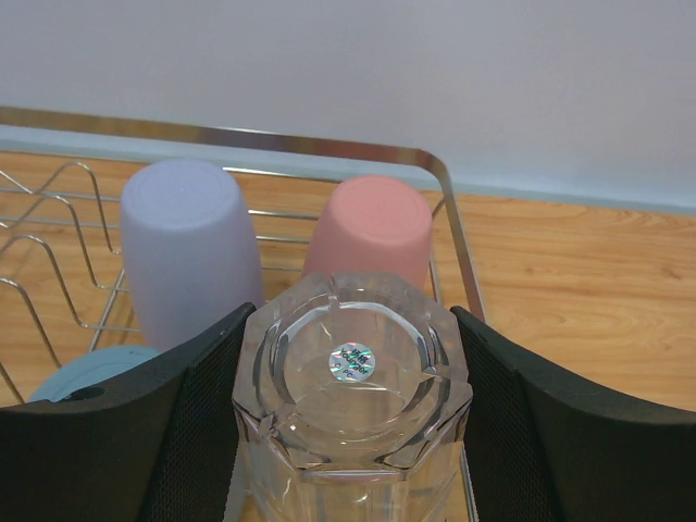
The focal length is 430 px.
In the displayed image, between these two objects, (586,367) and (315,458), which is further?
(586,367)

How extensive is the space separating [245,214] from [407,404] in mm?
132

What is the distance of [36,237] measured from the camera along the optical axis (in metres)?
0.323

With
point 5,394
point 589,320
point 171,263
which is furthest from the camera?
point 589,320

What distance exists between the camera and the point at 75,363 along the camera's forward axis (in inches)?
5.42

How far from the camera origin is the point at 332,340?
0.395 ft

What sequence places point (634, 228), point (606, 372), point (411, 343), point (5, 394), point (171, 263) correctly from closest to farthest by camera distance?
1. point (411, 343)
2. point (171, 263)
3. point (5, 394)
4. point (606, 372)
5. point (634, 228)

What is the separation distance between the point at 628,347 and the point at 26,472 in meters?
0.389

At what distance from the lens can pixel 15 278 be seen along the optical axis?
0.999 feet

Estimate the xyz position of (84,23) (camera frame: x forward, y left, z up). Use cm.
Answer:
(34.0, 22.0, 19.5)

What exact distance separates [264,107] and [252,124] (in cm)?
2.3

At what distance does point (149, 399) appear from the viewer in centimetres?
7.2

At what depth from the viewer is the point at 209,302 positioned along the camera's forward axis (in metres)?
0.211

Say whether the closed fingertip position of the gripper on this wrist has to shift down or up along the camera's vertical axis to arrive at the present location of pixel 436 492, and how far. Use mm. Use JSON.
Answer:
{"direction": "down", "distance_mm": 41}

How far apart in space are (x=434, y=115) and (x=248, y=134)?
0.677 feet

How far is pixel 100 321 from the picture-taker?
28.9cm

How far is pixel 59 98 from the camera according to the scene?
1.273 feet

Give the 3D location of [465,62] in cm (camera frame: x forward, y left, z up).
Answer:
(36.6, -9.6, 17.5)

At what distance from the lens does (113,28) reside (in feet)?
1.124

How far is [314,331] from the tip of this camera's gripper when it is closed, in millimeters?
29

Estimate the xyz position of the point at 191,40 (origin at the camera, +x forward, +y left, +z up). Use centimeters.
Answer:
(35.1, 13.6, 18.6)

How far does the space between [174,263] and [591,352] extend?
30.8cm

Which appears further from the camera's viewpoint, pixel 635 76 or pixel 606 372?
pixel 635 76

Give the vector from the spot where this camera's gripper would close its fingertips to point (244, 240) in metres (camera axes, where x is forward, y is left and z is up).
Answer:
(0.058, 0.053, 0.032)

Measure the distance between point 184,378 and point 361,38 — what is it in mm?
340

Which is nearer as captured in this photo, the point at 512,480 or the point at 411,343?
the point at 512,480

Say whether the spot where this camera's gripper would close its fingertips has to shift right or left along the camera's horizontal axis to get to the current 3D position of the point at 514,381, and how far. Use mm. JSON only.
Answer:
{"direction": "right", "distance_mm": 37}
